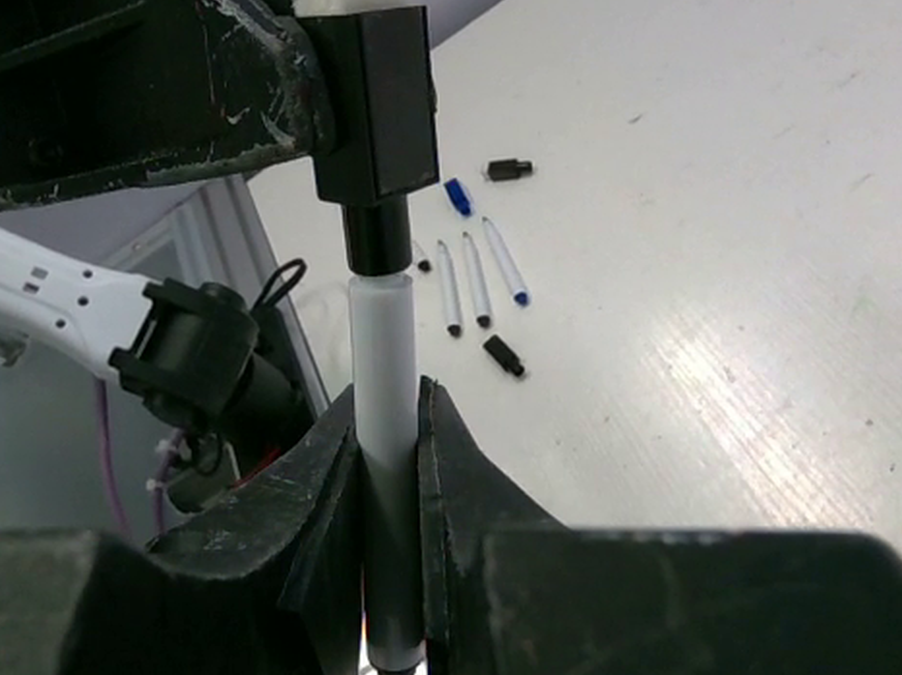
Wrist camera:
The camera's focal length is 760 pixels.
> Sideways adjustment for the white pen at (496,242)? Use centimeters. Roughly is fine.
Right 6 centimeters.
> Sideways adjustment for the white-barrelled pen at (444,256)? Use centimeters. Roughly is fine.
Right 2 centimeters.
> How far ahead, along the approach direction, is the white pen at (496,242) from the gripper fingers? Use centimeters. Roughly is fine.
About 33 centimeters.
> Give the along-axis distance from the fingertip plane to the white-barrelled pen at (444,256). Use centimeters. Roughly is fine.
About 33 centimeters.
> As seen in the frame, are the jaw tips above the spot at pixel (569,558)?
Yes.
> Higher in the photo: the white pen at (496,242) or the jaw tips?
The white pen at (496,242).
